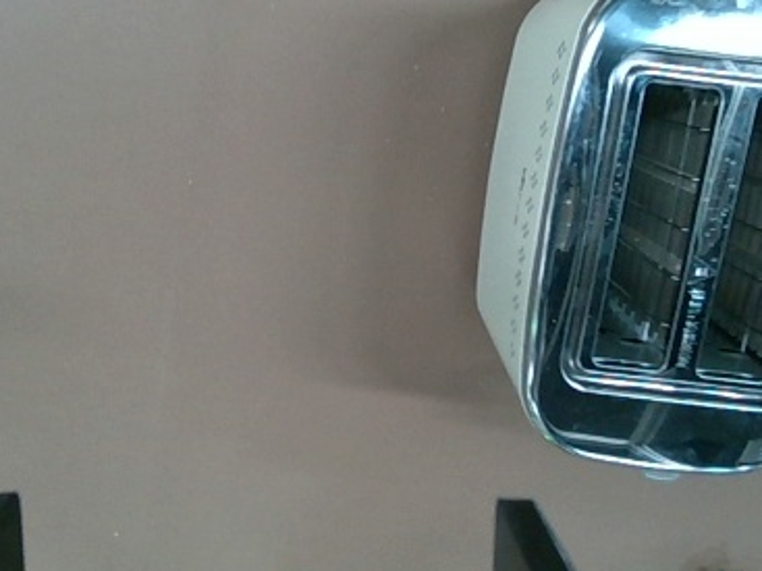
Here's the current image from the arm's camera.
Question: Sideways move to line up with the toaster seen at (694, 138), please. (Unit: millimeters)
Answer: 192 mm right

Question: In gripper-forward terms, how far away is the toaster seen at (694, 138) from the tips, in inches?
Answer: 8.9 in

